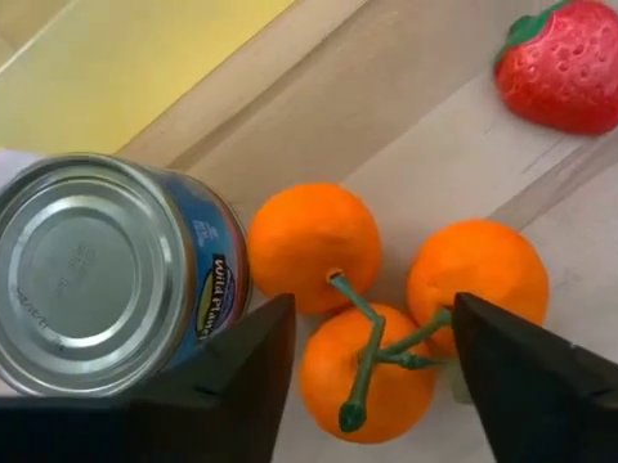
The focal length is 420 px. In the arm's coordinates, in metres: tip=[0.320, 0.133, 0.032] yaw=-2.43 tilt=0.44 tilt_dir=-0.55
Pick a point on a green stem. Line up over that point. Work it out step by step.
Green stem: at (354, 407)
Going straight down, the gripper lands at: (379, 305)
Gap right in the picture ≈ -0.002 m
Gap up in the picture ≈ -0.016 m
Picture right, in the arm's axes = (cos(yaw), sin(yaw)) = (cos(-2.43), sin(-2.43)) = (-0.757, -0.653)
Picture up, in the arm's axes = (-sin(yaw), cos(yaw)) = (0.653, -0.757)
Move = gap right * picture right + gap up * picture up = -0.002 * (-0.757, -0.653) + (-0.016) * (0.653, -0.757) = (-0.009, 0.013) m
Goal = tip + move = (0.320, 0.133) + (-0.009, 0.013) = (0.311, 0.146) m
Length of the move = sqrt((-0.009)^2 + 0.013^2) = 0.016 m
Lined up before moving (within 0.02 m)? 0.016 < 0.02, so yes
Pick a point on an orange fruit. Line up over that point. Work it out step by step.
Orange fruit: at (478, 259)
Going straight down, the gripper lands at: (379, 305)
Gap right in the picture ≈ 0.028 m
Gap up in the picture ≈ 0.013 m
Picture right, in the arm's axes = (cos(yaw), sin(yaw)) = (cos(-2.43), sin(-2.43)) = (-0.757, -0.653)
Picture up, in the arm's axes = (-sin(yaw), cos(yaw)) = (0.653, -0.757)
Move = gap right * picture right + gap up * picture up = 0.028 * (-0.757, -0.653) + 0.013 * (0.653, -0.757) = (-0.013, -0.028) m
Goal = tip + move = (0.320, 0.133) + (-0.013, -0.028) = (0.307, 0.105) m
Length of the move = sqrt((-0.013)^2 + (-0.028)^2) = 0.031 m
Lined up before moving (within 0.02 m)? 0.031 >= 0.02, so no
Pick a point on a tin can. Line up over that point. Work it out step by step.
Tin can: at (108, 278)
Going straight down, the gripper lands at: (379, 305)
Gap right in the picture ≈ -0.081 m
Gap up in the picture ≈ 0.008 m
Picture right, in the arm's axes = (cos(yaw), sin(yaw)) = (cos(-2.43), sin(-2.43)) = (-0.757, -0.653)
Picture up, in the arm's axes = (-sin(yaw), cos(yaw)) = (0.653, -0.757)
Move = gap right * picture right + gap up * picture up = -0.081 * (-0.757, -0.653) + 0.008 * (0.653, -0.757) = (0.067, 0.047) m
Goal = tip + move = (0.320, 0.133) + (0.067, 0.047) = (0.387, 0.180) m
Length of the move = sqrt(0.067^2 + 0.047^2) = 0.082 m
Lined up before moving (within 0.02 m)? 0.082 >= 0.02, so no
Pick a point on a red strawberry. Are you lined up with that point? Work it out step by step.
Red strawberry: at (563, 59)
Going straight down, the gripper lands at: (379, 305)
Gap right in the picture ≈ 0.059 m
Gap up in the picture ≈ 0.076 m
Picture right, in the arm's axes = (cos(yaw), sin(yaw)) = (cos(-2.43), sin(-2.43)) = (-0.757, -0.653)
Picture up, in the arm's axes = (-sin(yaw), cos(yaw)) = (0.653, -0.757)
Move = gap right * picture right + gap up * picture up = 0.059 * (-0.757, -0.653) + 0.076 * (0.653, -0.757) = (0.005, -0.096) m
Goal = tip + move = (0.320, 0.133) + (0.005, -0.096) = (0.325, 0.037) m
Length of the move = sqrt(0.005^2 + (-0.096)^2) = 0.096 m
Lined up (within 0.02 m)? 0.096 >= 0.02, so no
